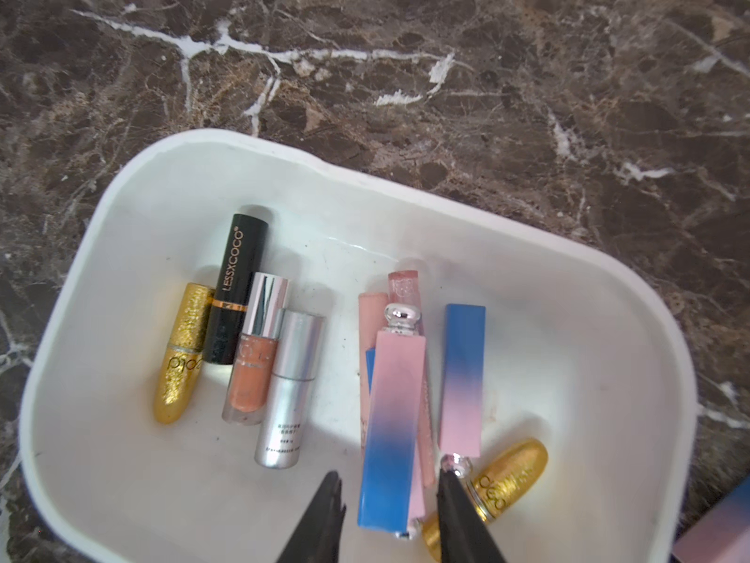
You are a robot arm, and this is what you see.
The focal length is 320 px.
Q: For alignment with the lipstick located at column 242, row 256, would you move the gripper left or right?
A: left
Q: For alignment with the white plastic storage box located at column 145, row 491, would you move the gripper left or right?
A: left
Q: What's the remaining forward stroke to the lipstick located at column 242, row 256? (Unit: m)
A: 0.100
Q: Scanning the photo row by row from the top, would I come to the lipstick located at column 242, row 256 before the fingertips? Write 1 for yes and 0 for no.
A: 1
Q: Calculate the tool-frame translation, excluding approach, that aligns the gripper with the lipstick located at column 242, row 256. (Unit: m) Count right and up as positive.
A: [-0.082, 0.021]
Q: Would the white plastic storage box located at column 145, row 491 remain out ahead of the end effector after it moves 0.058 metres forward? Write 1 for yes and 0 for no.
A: 0
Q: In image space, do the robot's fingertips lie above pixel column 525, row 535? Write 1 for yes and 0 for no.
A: 1
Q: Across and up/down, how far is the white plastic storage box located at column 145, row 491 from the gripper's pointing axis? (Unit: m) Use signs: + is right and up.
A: [-0.113, -0.058]
